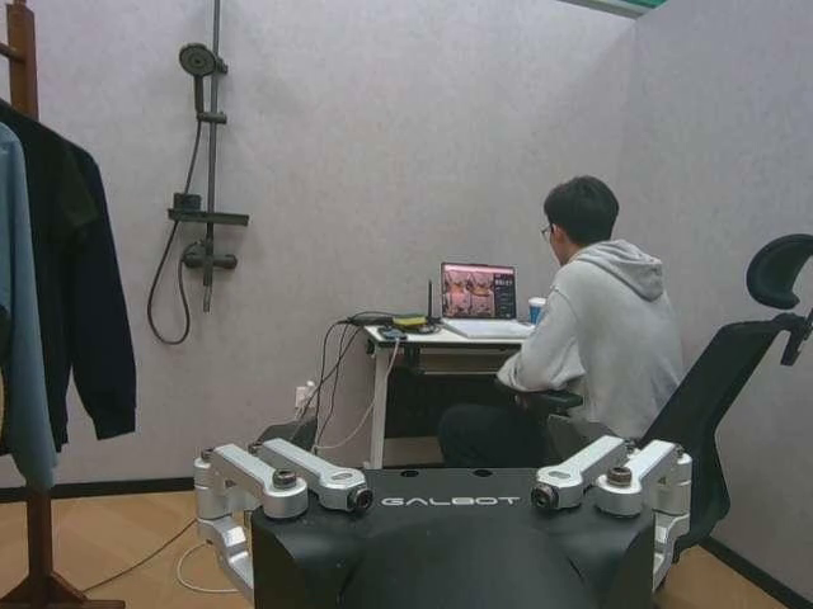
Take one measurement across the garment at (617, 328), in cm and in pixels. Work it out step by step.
Physical size ≈ 39.9 cm
Opposite edges: (580, 393), (657, 260)
Apparent size = √((657 - 580)² + (393 - 260)²) = 154 px
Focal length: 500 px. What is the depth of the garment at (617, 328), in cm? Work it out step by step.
Depth = focal length × physical size / apparent size = 500 × 39.9 / 154 = 129.5 cm
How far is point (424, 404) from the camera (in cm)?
203.6
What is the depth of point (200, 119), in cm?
182.7
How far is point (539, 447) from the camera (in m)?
1.325
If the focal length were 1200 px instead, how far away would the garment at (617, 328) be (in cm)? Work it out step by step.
Depth = focal length × physical size / apparent size = 1200 × 39.9 / 154 = 310.9 cm
